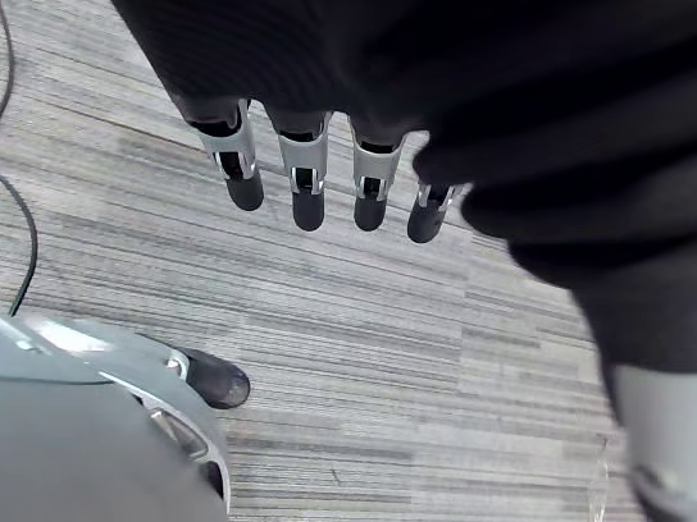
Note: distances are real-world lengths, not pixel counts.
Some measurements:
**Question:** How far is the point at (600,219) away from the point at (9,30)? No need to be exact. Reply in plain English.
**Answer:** 0.79 m or so.

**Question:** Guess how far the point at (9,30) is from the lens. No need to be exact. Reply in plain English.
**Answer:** I'd estimate 0.59 m.

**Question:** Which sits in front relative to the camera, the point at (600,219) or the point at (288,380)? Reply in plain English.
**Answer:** It's the point at (600,219).

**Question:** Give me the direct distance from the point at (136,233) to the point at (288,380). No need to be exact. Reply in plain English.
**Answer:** Just about 0.29 m.

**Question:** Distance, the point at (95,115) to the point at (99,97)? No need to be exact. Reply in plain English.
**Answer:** About 0.03 m apart.

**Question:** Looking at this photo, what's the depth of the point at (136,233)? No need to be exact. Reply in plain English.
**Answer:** Close to 0.57 m.

